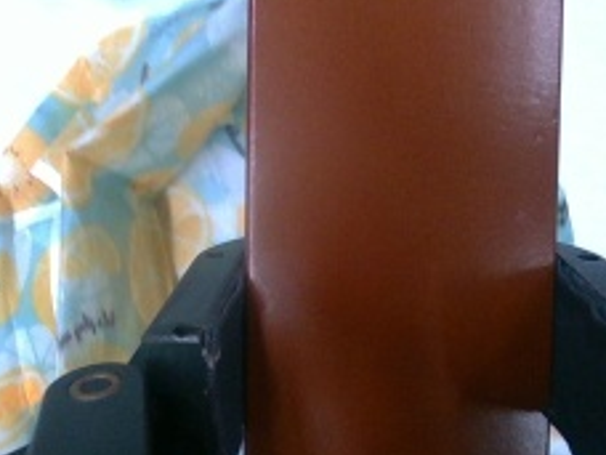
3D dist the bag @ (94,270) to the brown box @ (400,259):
15.6 cm
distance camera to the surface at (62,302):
19.5 cm
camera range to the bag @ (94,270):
20.6 cm
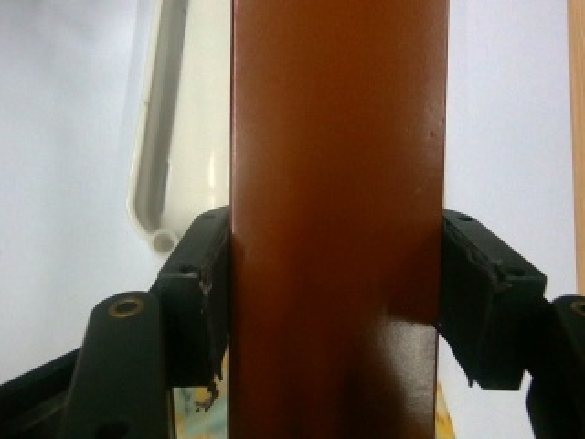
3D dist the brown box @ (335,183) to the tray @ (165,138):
22.3 cm
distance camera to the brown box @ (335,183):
7.8 cm
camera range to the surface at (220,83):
28.9 cm
